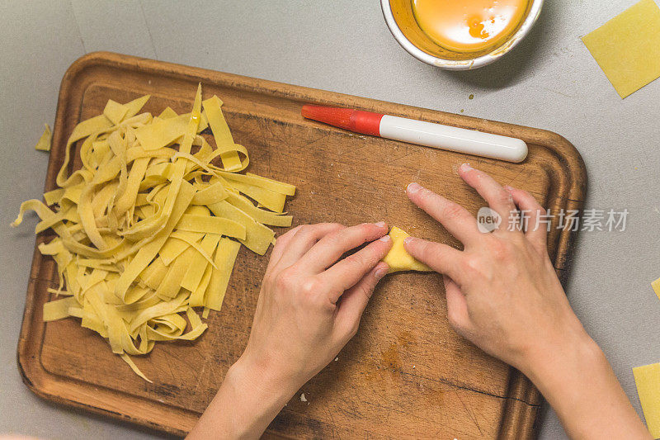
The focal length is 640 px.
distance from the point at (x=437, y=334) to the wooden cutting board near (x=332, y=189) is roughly 14.1 cm
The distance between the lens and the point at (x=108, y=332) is 53.6 cm.
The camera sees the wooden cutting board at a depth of 51.9 cm.
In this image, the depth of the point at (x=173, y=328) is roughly 52.6 cm.
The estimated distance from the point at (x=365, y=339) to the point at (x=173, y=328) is 15.7 cm.
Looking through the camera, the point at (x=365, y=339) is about 50.6 cm away.
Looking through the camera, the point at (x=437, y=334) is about 49.7 cm away.
